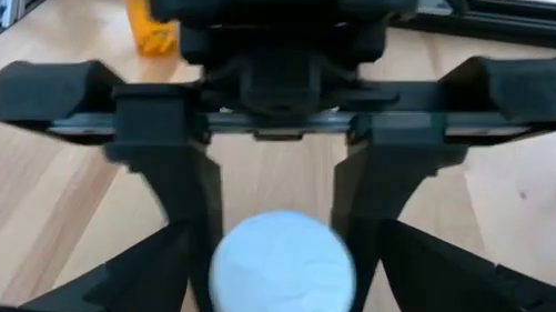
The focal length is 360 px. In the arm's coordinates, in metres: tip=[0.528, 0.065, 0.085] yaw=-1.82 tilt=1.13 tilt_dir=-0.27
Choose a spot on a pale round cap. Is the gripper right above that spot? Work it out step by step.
Pale round cap: pixel (282, 273)
Spot straight below the gripper: (284, 231)
Offset right in the picture ≈ -0.002 m
Offset up in the picture ≈ -0.014 m
Picture right, in the arm's axes = (cos(yaw), sin(yaw)) = (cos(-1.82), sin(-1.82)) = (-0.247, -0.969)
Picture up, in the arm's axes = (-sin(yaw), cos(yaw)) = (0.969, -0.247)
Move = offset right × picture right + offset up × picture up = -0.002 × (-0.247, -0.969) + (-0.014) × (0.969, -0.247) = (-0.013, 0.005) m
Target = tip + move = (0.528, 0.065) + (-0.013, 0.005) = (0.515, 0.070) m
Distance to move = √((-0.013)² + 0.005²) = 0.014 m
Lined up (within 0.02 m)? 0.014 < 0.02, so yes
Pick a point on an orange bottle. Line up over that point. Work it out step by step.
Orange bottle: pixel (153, 34)
Spot straight below the gripper: (284, 231)
Offset right in the picture ≈ -0.095 m
Offset up in the picture ≈ 0.246 m
Picture right, in the arm's axes = (cos(yaw), sin(yaw)) = (cos(-1.82), sin(-1.82)) = (-0.247, -0.969)
Picture up, in the arm's axes = (-sin(yaw), cos(yaw)) = (0.969, -0.247)
Move = offset right × picture right + offset up × picture up = -0.095 × (-0.247, -0.969) + 0.246 × (0.969, -0.247) = (0.262, 0.031) m
Target = tip + move = (0.528, 0.065) + (0.262, 0.031) = (0.790, 0.096) m
Distance to move = √(0.262² + 0.031²) = 0.264 m
Lined up before moving (within 0.02 m)? 0.264 ≥ 0.02, so no
